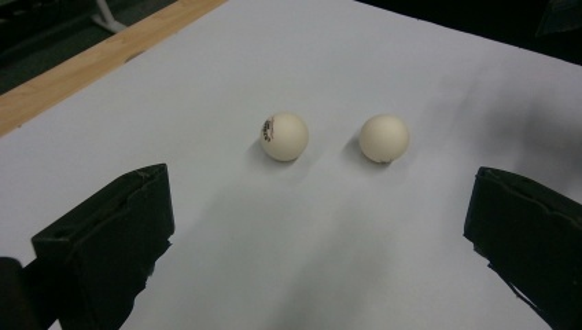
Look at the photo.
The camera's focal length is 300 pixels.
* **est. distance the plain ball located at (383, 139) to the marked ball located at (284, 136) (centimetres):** 7.6
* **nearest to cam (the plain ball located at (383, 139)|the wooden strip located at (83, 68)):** plain ball
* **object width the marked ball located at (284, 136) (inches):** 1.5
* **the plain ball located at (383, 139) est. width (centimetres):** 3.8
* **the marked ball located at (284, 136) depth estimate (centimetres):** 23.1
